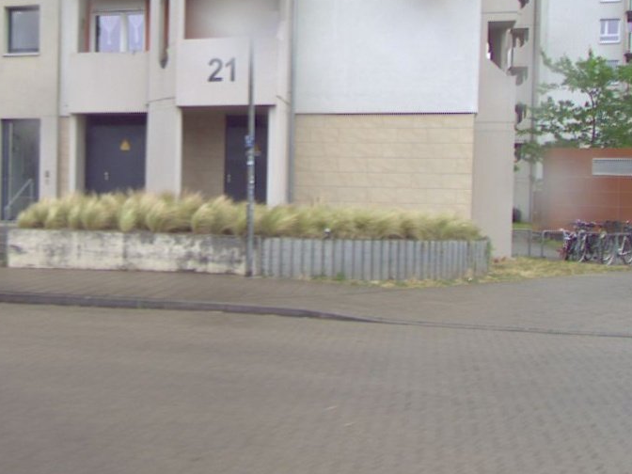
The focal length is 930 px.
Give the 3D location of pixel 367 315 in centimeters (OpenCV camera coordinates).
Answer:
(61, 96, 1234)

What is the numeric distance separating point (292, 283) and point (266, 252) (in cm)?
127

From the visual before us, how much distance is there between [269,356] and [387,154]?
12.1 metres

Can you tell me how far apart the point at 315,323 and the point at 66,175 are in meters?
11.5

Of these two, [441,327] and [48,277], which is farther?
[48,277]

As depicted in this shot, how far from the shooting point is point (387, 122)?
20.3 meters

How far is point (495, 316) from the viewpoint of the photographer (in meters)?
13.0

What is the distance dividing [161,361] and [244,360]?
785mm

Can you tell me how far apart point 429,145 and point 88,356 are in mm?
13091

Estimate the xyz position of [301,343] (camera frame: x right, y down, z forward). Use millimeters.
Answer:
(-169, 1022, 9431)

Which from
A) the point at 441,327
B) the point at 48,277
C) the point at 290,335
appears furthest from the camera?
the point at 48,277

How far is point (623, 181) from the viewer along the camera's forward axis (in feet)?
131

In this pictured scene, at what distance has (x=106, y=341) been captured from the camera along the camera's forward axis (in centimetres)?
905

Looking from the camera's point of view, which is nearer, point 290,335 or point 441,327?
point 290,335

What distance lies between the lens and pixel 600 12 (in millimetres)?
65535

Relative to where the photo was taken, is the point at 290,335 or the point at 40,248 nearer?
the point at 290,335

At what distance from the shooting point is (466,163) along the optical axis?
2013 cm

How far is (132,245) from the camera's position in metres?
17.0

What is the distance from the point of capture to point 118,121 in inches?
826

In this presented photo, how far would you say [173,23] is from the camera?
19005mm

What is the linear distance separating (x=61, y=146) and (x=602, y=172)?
83.2 feet

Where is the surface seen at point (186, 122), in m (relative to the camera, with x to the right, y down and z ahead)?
(-2.89, -2.46, 20.70)

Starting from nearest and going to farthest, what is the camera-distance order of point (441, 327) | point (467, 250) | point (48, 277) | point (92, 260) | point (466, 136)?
point (441, 327) < point (48, 277) < point (92, 260) < point (467, 250) < point (466, 136)
